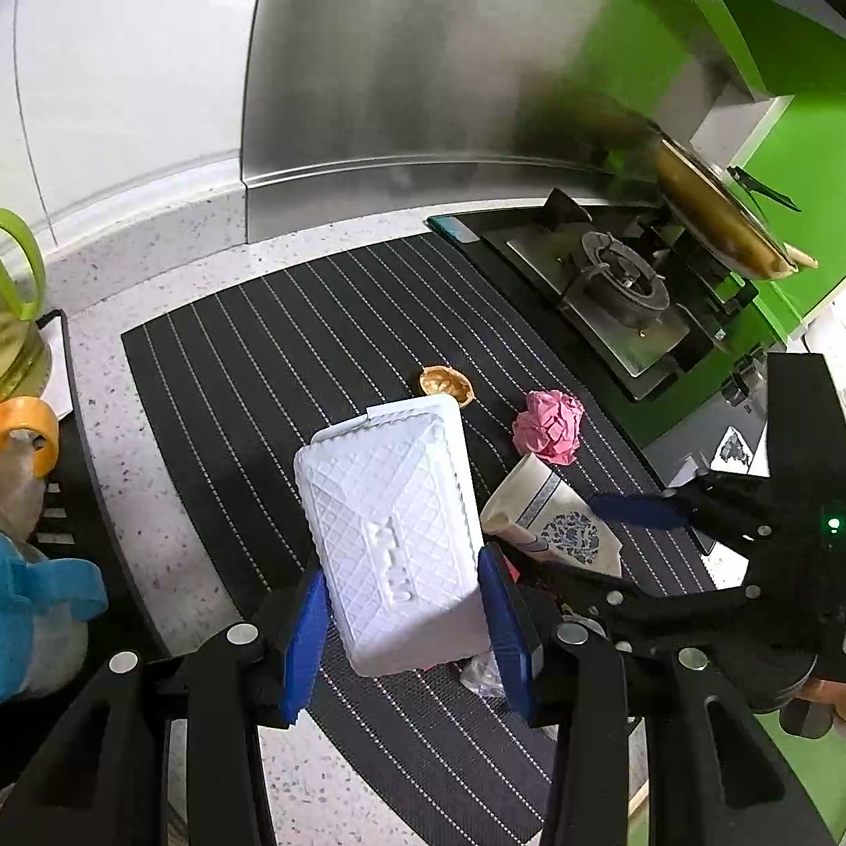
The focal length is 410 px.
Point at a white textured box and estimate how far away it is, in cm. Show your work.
Pixel: (386, 486)
Endpoints: (317, 551), (478, 521)
Apparent size = sqrt((478 - 317)^2 + (551 - 521)^2) = 164 px
Real size ≈ 4.1 cm
Distance from the camera = focal length * real size / apparent size = 410 * 4.1 / 164 = 10.2 cm
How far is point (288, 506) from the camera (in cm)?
22.1
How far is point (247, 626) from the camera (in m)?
0.078
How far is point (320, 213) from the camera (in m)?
0.321
